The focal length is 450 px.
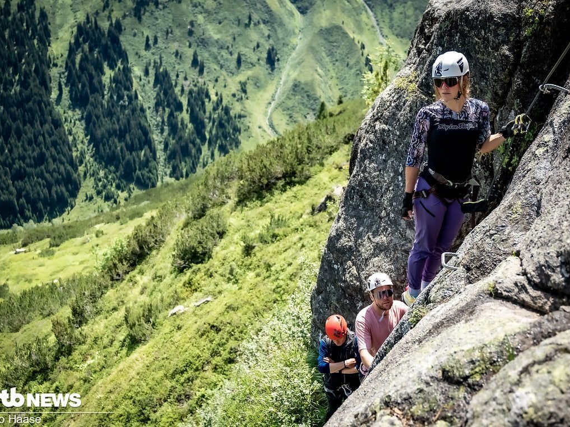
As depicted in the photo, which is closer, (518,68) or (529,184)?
(529,184)

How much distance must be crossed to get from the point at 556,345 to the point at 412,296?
4.52 m

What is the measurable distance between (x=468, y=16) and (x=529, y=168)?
154 inches

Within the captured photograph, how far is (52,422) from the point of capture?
17.7m

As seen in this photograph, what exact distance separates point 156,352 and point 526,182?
15243 millimetres

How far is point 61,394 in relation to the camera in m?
18.8

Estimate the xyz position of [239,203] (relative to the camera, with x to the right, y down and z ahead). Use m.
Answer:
(-2.72, -0.62, 26.54)

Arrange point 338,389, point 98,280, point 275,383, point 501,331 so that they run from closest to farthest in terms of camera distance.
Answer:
1. point 501,331
2. point 338,389
3. point 275,383
4. point 98,280

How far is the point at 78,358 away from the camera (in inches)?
793

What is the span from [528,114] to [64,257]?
73819 mm

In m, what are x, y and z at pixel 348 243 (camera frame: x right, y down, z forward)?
(1.45, 0.69, 10.25)

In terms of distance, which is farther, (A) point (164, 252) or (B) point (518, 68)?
(A) point (164, 252)

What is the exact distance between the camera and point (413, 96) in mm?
9024

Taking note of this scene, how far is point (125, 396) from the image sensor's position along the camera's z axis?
15.7 m

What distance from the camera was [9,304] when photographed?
127 ft

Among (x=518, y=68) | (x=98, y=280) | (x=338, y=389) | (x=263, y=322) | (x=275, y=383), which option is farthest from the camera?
(x=98, y=280)

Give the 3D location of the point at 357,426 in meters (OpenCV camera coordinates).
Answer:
(0.68, 2.01, 4.20)

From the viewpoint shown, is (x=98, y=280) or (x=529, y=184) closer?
(x=529, y=184)

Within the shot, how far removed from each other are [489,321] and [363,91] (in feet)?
94.8

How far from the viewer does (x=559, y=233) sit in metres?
3.89

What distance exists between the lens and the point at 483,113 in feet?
21.2

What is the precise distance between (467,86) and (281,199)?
19415mm

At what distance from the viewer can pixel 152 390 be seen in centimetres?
1537
